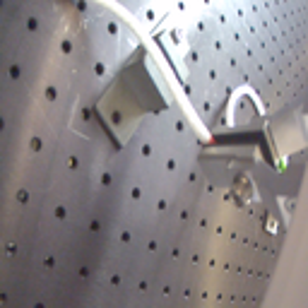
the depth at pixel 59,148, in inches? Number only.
5.7
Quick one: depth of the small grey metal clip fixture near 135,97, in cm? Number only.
17.4
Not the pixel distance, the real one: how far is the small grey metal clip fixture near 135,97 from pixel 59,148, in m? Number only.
0.059
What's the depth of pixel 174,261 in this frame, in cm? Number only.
20.2
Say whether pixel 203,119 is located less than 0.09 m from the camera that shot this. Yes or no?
no
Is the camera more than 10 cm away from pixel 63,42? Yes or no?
yes
